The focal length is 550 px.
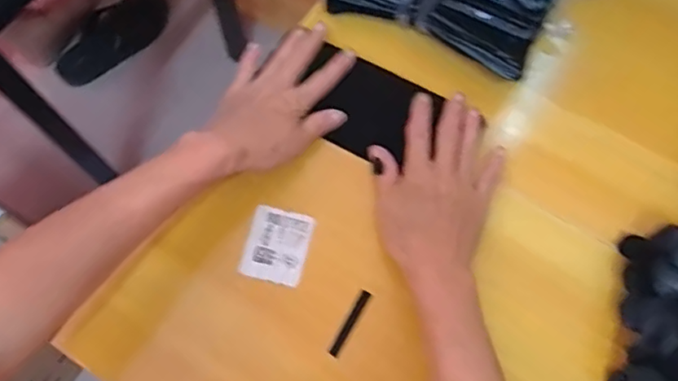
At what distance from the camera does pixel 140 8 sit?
1.092 metres

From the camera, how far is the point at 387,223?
1.427 ft

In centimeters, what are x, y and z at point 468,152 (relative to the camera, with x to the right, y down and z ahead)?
(10.9, -3.3, 46.9)

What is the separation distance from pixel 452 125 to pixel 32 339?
13.58 inches

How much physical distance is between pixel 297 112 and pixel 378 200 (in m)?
0.100

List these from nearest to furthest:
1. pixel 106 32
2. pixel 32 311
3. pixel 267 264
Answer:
pixel 32 311 < pixel 267 264 < pixel 106 32

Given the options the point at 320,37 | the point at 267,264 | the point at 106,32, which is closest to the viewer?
the point at 267,264

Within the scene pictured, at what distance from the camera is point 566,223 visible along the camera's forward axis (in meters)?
0.499

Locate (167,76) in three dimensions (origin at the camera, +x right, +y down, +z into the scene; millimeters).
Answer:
(-352, -234, 1115)

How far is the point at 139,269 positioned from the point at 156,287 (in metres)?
0.023

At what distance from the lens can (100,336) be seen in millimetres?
429

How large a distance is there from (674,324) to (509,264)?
0.499 feet

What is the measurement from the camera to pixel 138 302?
0.442m

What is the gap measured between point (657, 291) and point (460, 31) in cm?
25.6

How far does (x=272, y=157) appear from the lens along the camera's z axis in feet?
1.440

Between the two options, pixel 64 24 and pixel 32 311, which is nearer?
pixel 32 311

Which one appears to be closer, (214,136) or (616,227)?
(214,136)

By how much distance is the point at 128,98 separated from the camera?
1101mm

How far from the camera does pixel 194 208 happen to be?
462mm

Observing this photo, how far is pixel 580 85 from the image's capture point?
1.748ft

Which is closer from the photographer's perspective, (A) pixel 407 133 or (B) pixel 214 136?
(B) pixel 214 136

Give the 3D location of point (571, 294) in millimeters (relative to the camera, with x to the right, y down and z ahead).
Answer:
(198, 87, 483)

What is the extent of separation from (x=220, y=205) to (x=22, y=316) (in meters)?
0.181
